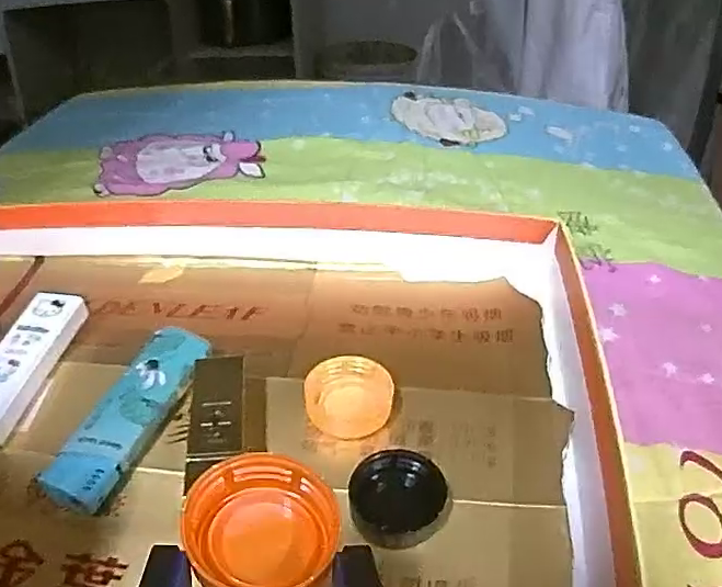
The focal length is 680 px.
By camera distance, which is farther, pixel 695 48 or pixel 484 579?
pixel 695 48

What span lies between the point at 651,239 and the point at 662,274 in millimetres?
37

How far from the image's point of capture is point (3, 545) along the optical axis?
0.617 feet

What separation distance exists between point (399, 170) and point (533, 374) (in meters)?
0.195

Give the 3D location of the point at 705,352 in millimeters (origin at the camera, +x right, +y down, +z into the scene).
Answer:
(159, 22, 282)

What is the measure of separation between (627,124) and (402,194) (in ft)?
0.858

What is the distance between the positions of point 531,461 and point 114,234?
0.225 m

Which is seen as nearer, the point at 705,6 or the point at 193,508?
the point at 193,508

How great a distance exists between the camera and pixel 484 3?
6.432 feet

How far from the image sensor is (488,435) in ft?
0.757

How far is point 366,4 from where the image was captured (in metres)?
1.994

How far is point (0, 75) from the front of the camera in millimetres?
1812

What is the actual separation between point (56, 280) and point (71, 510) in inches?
5.98

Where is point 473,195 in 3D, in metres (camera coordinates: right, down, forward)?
(0.067, -0.058, 0.392)

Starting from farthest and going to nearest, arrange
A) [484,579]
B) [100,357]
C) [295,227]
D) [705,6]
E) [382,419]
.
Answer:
[705,6], [295,227], [100,357], [382,419], [484,579]

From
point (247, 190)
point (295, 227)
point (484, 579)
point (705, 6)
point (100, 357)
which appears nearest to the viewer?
point (484, 579)

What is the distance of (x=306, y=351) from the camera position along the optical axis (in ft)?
0.878

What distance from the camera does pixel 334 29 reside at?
6.685 feet

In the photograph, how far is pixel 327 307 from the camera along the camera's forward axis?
0.293m

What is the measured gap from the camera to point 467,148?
1.486 ft

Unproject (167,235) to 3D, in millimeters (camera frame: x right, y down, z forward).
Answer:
(-94, -30, 320)

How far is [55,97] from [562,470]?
2.022 m

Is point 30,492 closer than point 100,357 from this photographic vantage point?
Yes
